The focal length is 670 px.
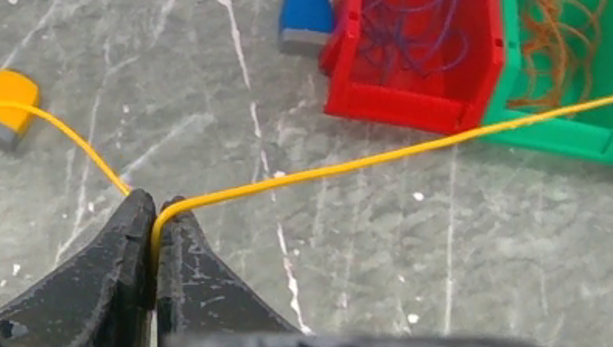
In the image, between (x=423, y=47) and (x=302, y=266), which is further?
(x=423, y=47)

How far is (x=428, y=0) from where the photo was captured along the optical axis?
0.617 metres

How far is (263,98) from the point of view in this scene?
0.543m

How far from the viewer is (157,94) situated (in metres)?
0.517

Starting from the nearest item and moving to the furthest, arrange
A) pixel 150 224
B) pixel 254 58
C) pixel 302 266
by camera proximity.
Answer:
pixel 150 224 < pixel 302 266 < pixel 254 58

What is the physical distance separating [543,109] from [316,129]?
7.84 inches

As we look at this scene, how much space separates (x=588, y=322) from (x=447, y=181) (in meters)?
0.146

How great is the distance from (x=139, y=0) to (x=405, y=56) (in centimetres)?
23.1

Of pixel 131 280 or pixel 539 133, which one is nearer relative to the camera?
pixel 131 280

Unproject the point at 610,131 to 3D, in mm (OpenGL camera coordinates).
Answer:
(232, 34, -568)

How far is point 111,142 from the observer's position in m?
0.492

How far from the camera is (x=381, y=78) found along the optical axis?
57.7 centimetres

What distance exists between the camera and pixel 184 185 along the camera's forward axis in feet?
1.635

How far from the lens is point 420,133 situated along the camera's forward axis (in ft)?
1.874

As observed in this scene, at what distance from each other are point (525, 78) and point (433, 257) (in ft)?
0.614

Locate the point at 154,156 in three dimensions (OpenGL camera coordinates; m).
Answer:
(-0.115, 0.013, -0.499)

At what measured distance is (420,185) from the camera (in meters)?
0.556

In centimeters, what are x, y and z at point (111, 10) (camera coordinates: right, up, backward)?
(-16.0, 13.4, -52.9)

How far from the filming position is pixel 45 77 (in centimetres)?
49.4

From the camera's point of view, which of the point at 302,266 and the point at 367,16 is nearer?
the point at 302,266

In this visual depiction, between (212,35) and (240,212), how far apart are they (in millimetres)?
153

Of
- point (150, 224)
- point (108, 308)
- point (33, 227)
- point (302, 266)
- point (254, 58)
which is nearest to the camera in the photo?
point (108, 308)

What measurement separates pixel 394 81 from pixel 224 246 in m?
0.205
